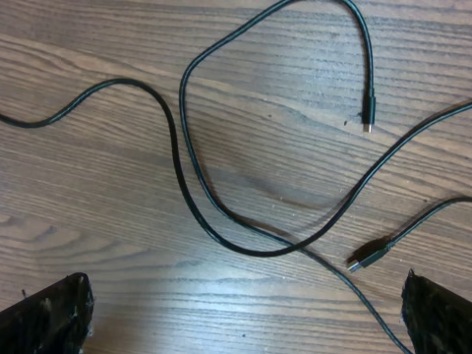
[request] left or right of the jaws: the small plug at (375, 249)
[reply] Right.
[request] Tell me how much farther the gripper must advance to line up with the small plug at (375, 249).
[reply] 16.5 cm.
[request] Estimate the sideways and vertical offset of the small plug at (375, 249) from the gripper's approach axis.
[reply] 11.5 cm to the right, then 11.6 cm down.
